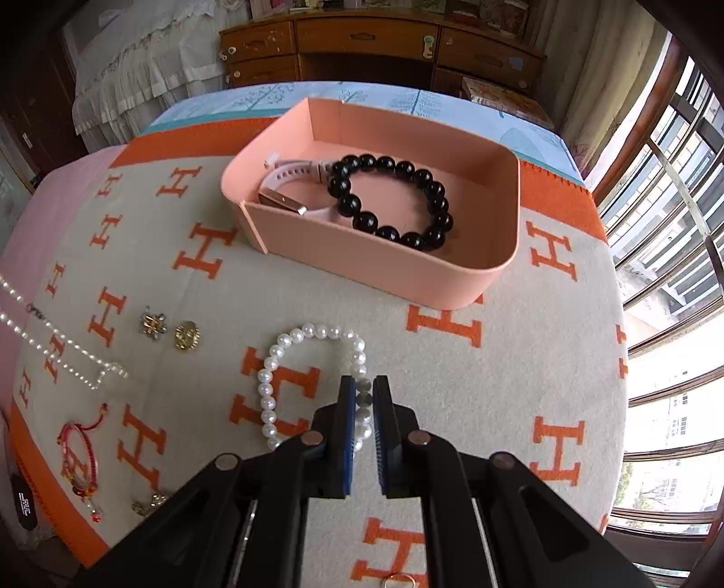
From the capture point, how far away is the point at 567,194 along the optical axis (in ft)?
0.68

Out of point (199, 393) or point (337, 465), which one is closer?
point (337, 465)

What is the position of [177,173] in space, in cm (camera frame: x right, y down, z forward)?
(-19.7, -14.6, 21.8)

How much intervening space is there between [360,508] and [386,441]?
0.07 metres

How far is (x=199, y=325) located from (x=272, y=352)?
0.186 feet

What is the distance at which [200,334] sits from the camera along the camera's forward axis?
153 mm

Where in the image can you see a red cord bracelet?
(77,462)

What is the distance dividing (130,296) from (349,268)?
17.9 cm

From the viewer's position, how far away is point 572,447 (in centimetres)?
12.3

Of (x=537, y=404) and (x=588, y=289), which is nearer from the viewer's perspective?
(x=537, y=404)

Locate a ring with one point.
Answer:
(398, 578)

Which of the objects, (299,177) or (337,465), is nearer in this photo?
(337,465)

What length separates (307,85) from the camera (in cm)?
29.3

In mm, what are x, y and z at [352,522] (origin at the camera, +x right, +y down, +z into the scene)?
(-5, 110, 114)

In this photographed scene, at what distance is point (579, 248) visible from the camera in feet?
0.59

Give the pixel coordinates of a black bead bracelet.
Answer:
(394, 199)

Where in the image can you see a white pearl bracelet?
(264, 389)

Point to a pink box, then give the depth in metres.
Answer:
(376, 276), 0.151 metres

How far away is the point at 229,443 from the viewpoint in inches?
5.06

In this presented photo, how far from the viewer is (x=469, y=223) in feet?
0.59

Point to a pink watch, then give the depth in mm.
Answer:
(294, 181), 195 mm

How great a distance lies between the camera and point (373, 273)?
14.8 cm

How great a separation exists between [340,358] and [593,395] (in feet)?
0.57
